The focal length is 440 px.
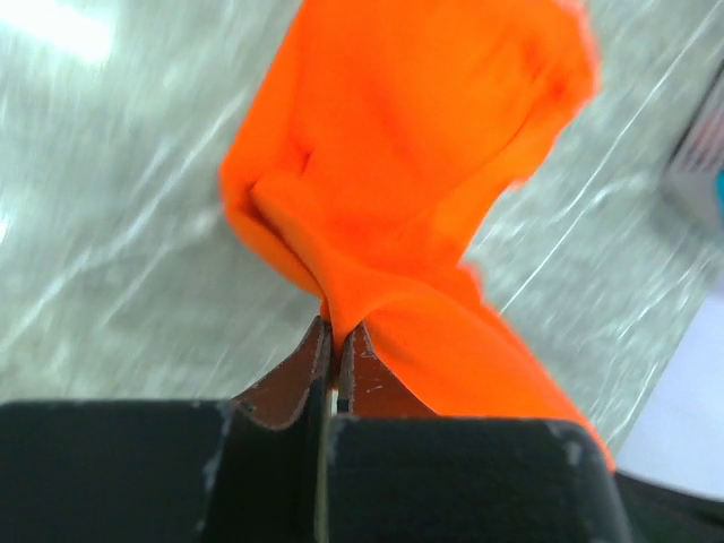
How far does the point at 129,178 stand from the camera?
230mm

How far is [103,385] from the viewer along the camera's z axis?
258mm

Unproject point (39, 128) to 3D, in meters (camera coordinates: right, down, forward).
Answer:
(-0.151, -0.068, 0.205)

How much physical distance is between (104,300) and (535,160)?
329 millimetres

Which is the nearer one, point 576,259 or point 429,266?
point 429,266

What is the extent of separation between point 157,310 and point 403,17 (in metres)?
0.231

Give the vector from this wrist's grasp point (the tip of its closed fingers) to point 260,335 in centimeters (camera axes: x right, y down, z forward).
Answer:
(-6.1, 2.4, 15.0)

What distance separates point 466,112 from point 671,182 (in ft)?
1.045

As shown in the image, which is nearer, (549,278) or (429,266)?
(429,266)

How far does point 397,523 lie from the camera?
0.095 ft

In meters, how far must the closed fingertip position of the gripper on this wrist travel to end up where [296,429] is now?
0.090

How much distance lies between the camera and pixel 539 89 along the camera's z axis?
344mm

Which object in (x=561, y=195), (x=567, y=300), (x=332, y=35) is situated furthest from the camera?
(x=567, y=300)

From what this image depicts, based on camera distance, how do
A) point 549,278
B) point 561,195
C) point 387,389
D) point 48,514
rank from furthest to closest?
point 549,278, point 561,195, point 387,389, point 48,514

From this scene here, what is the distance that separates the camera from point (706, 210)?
1.558 feet

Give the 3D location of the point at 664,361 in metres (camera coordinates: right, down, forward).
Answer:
(0.457, 0.131, 0.657)

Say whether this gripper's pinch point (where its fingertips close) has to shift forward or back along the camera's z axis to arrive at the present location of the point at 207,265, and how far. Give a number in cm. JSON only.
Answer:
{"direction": "forward", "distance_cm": 11.7}

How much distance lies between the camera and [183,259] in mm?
258

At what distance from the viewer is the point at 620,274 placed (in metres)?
0.509

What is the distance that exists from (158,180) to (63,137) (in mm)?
46

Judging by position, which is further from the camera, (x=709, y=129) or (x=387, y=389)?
(x=709, y=129)

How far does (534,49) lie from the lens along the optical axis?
12.90 inches

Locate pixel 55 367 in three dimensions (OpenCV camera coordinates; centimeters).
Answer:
(-16.8, 5.1, 24.2)

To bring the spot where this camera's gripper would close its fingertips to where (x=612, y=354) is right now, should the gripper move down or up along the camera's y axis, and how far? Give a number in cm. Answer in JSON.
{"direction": "down", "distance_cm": 8.5}

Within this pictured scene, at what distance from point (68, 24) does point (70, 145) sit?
5.3 cm

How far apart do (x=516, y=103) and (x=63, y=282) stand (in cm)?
32.3

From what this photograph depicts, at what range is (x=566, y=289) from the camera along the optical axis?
1.521ft
